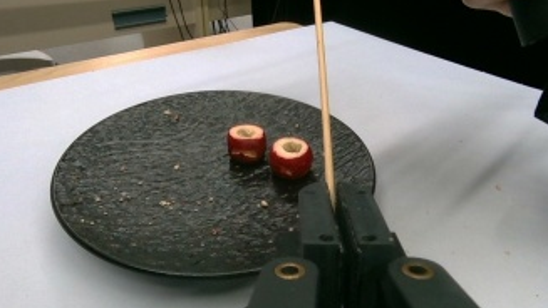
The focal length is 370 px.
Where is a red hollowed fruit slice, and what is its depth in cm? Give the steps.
Location: (290, 153)
Endpoints: (270, 158), (312, 158)
Size in the image = 312 − 270 = 42 px
Physical size ≈ 2.9 cm
Depth = focal length × physical size ÷ size in the image = 370 × 2.9 ÷ 42 = 25.5 cm
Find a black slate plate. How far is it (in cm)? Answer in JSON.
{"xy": [160, 206], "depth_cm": 22.3}
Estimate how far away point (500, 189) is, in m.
0.28
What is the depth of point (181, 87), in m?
0.38
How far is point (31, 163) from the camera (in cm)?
26.4
